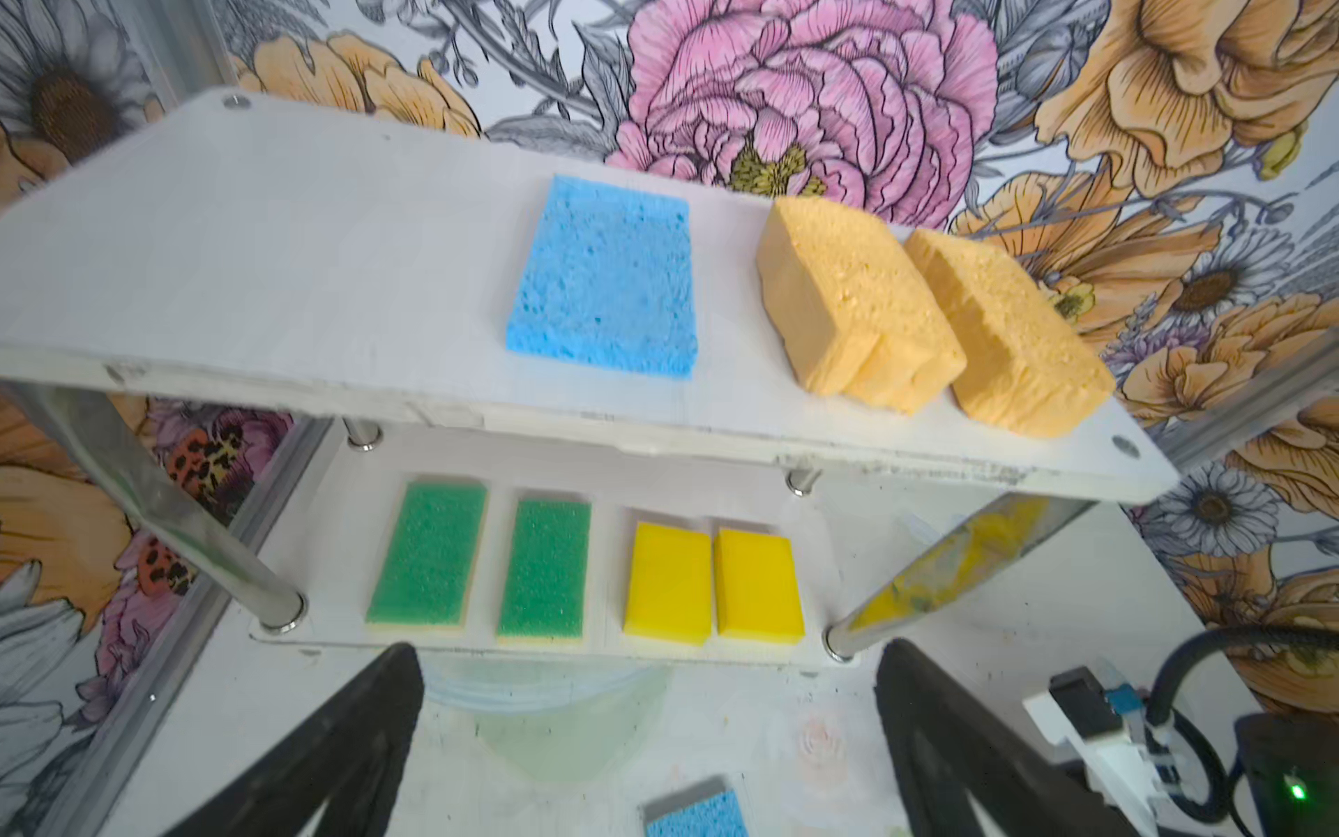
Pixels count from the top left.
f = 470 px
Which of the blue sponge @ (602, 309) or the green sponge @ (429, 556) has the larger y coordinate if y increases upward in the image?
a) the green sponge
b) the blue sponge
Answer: b
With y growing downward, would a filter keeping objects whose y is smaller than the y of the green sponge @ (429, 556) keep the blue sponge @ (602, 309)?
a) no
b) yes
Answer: b
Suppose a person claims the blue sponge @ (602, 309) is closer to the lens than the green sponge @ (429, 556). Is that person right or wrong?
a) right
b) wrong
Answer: a
